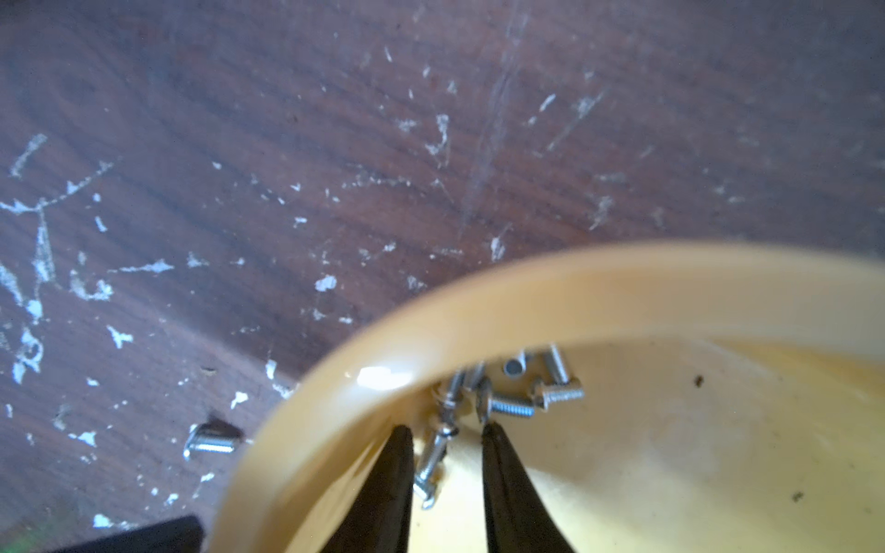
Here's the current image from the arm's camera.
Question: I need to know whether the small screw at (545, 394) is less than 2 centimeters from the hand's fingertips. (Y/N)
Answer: N.

